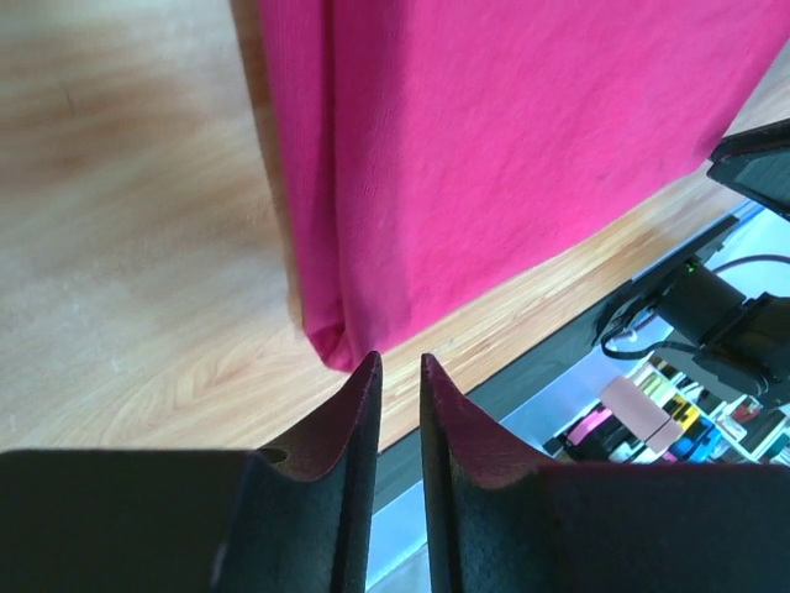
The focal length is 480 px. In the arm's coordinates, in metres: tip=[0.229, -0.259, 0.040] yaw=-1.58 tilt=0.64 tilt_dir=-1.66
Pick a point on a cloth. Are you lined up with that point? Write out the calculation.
Cloth: pixel (462, 138)
Spot straight below the gripper: (358, 317)
Gap right in the picture ≈ 0.043 m
Gap up in the picture ≈ 0.048 m
Picture right, in the arm's axes = (cos(yaw), sin(yaw)) = (cos(-1.58), sin(-1.58)) = (-0.009, -1.000)
Picture up, in the arm's axes = (-sin(yaw), cos(yaw)) = (1.000, -0.009)
Move = gap right × picture right + gap up × picture up = 0.043 × (-0.009, -1.000) + 0.048 × (1.000, -0.009) = (0.048, -0.043) m
New position = tip + move = (0.229, -0.259) + (0.048, -0.043) = (0.277, -0.302) m
Distance to move = √(0.048² + (-0.043)²) = 0.064 m
Lined up (within 0.02 m)? 0.064 ≥ 0.02, so no
